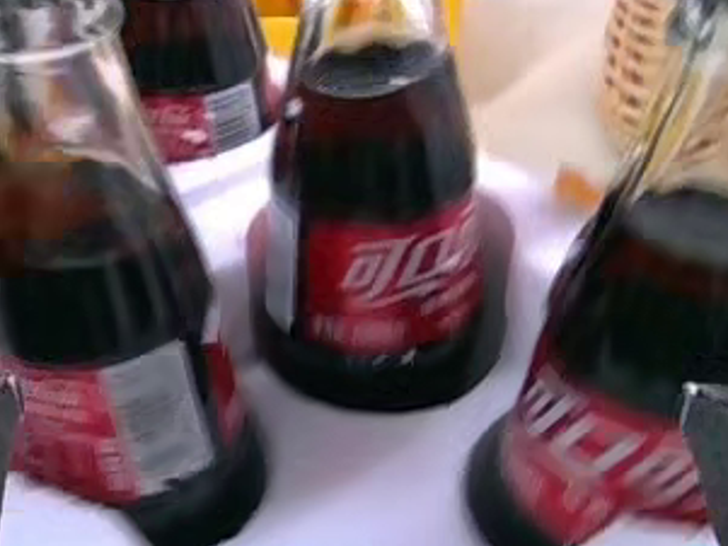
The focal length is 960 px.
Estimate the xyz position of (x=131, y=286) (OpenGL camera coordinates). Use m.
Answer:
(-0.044, -0.002, -0.177)

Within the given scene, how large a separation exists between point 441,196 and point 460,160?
10 millimetres

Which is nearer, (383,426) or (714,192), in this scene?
(714,192)

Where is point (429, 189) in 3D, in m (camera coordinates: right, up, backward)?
(0.013, 0.018, -0.213)

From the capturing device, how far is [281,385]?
0.233 meters

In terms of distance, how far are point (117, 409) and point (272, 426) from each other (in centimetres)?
5.2

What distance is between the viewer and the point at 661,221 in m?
0.167

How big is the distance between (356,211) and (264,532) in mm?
72

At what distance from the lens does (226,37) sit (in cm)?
29.9

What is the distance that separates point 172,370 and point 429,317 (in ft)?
0.214

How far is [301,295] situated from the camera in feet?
0.732

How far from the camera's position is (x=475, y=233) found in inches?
9.06

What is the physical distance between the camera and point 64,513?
18.0 centimetres

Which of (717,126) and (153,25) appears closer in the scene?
(717,126)

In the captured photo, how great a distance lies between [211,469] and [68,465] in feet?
0.099

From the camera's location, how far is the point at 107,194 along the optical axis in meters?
0.174

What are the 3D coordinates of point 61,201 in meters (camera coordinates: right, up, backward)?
(-0.055, 0.013, -0.171)

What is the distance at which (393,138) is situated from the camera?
0.208 metres

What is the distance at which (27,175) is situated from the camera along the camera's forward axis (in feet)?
0.560

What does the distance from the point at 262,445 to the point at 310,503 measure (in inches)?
0.76
